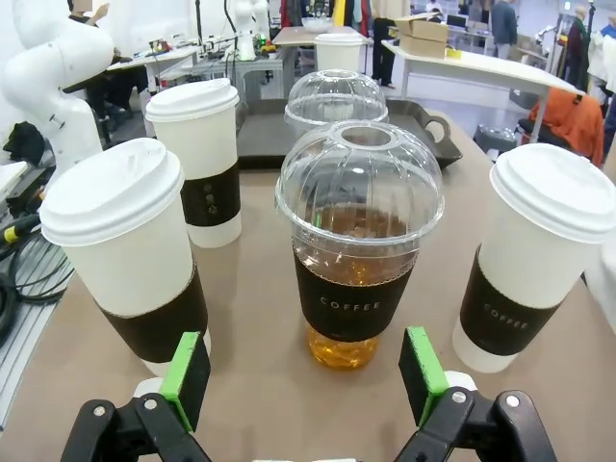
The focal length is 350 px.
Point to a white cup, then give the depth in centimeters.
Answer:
[126,250], 15.4 centimeters

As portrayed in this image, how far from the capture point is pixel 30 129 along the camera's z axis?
6.246ft

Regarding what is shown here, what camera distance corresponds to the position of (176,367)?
0.105 meters

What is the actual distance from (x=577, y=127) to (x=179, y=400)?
9.257ft

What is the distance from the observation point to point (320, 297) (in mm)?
195

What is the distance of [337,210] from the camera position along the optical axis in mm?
154

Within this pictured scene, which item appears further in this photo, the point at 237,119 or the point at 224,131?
the point at 237,119

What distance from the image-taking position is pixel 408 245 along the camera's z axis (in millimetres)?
152

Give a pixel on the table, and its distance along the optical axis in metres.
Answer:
(261,319), 0.298 metres

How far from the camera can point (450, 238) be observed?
0.383 m

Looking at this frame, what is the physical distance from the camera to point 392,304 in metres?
0.202

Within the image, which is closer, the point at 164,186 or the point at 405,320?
the point at 164,186

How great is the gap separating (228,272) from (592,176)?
321mm

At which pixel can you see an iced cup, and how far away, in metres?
(358, 250), 0.152 metres

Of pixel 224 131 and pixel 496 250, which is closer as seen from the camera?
pixel 496 250

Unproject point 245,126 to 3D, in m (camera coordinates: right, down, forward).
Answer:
(-0.122, -0.222, 0.647)

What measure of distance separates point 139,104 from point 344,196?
392.6 cm

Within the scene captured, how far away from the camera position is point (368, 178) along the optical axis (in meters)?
0.152

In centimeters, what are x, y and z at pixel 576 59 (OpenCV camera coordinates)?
(315.9, -214.3, 281.3)

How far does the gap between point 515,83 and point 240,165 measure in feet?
5.915
